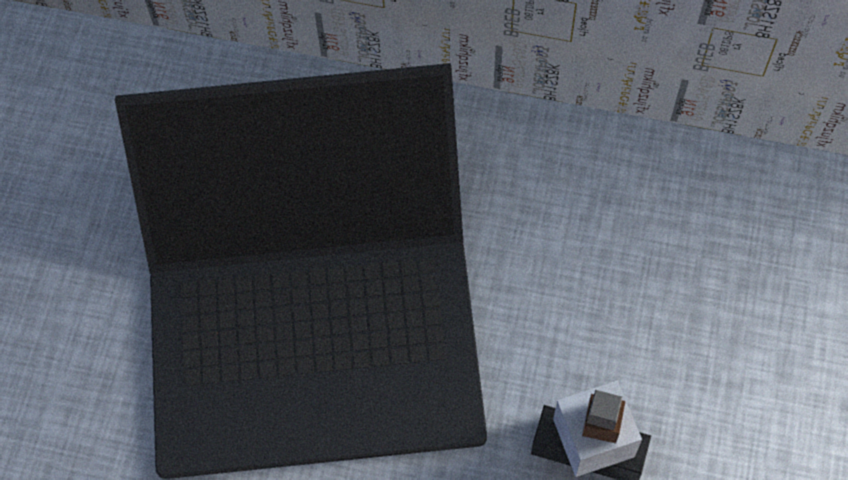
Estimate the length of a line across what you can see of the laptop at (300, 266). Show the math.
True size ≈ 37.5 cm
Edge pixels: (282, 79), (320, 462)
Size in pixels = sqrt((320 - 282)^2 + (462 - 79)^2) = 385 px
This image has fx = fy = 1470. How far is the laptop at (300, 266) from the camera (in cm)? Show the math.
Depth = focal length * true size / size in pixels = 1470 * 37.5 / 385 = 143.2 cm
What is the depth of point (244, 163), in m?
1.465
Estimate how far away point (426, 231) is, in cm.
152.2
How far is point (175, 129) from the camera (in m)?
1.441
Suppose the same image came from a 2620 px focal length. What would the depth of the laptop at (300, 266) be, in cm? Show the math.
Depth = focal length * true size / size in pixels = 2620 * 37.5 / 385 = 255.2 cm
